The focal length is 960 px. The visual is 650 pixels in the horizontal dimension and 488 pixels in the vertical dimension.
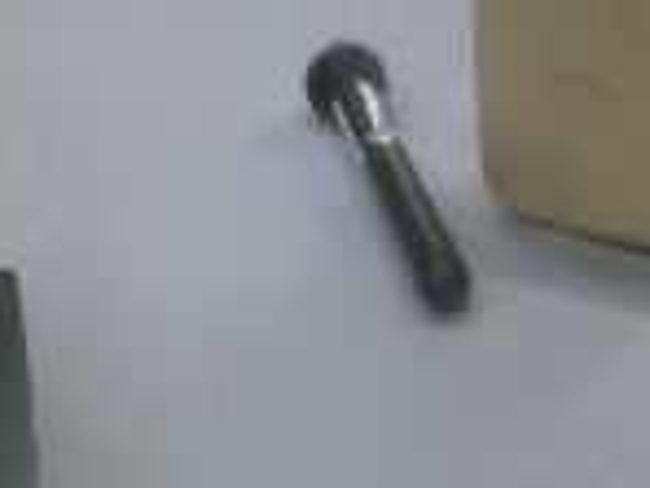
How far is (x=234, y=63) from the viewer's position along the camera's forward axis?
45.5 centimetres

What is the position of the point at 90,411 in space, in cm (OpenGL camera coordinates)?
(-6.2, -4.5, -26.0)

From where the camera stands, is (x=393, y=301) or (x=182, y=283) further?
(x=182, y=283)

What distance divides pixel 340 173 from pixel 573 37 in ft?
0.388

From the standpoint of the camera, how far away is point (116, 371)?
27.3cm

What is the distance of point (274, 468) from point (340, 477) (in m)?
0.017

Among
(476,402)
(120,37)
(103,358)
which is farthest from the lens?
(120,37)

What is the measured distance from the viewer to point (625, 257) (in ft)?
0.938

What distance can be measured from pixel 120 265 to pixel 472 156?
131mm

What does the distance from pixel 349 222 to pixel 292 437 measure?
10.2 centimetres

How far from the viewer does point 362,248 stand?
0.309 metres

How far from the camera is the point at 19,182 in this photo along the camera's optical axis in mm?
379

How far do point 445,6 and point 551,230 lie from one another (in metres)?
0.220

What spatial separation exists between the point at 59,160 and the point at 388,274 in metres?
0.163

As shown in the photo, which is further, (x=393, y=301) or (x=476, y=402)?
(x=393, y=301)

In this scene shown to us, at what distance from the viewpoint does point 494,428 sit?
234 mm

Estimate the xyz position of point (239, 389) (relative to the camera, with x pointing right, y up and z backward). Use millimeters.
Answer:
(-23, -39, -260)

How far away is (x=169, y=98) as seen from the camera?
0.428m

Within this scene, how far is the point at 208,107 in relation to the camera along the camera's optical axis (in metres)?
0.417

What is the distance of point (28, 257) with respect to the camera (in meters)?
0.330

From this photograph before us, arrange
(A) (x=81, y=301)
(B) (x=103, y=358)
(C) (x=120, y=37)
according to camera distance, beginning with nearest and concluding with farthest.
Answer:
(B) (x=103, y=358)
(A) (x=81, y=301)
(C) (x=120, y=37)

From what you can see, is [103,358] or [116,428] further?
[103,358]

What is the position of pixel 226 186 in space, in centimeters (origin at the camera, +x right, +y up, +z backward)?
(-3.6, 2.1, -35.4)
